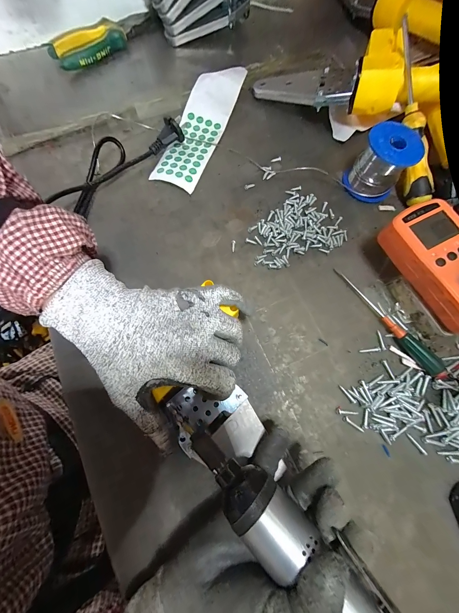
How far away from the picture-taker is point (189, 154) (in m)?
0.333

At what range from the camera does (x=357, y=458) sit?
0.808ft

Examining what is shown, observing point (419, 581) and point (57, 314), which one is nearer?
point (57, 314)

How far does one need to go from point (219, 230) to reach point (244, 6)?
370mm

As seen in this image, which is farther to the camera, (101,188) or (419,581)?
(101,188)

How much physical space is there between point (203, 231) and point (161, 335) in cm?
16.4

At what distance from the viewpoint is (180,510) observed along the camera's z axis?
0.749ft

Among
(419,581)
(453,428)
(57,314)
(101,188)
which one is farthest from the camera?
(101,188)

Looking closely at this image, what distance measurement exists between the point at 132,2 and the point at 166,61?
0.301ft

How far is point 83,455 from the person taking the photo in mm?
247

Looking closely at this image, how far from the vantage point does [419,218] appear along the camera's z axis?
25.0 centimetres

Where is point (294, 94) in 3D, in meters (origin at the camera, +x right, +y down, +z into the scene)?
(0.087, -0.283, 0.340)

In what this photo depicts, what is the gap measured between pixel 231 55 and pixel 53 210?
1.368ft

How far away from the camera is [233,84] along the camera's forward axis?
35.6cm

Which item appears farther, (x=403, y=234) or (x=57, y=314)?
(x=403, y=234)

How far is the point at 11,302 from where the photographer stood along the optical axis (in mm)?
196

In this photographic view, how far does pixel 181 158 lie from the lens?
12.96 inches

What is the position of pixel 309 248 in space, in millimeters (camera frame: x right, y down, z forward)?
(96, -69, 307)

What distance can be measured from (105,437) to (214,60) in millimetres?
545

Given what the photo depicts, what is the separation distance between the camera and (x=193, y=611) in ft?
0.515

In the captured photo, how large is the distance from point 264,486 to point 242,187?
31.6 cm

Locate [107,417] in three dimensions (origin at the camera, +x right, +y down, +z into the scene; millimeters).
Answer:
(-123, 112, 257)

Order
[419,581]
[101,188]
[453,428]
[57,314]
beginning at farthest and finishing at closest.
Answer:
[101,188] → [453,428] → [419,581] → [57,314]
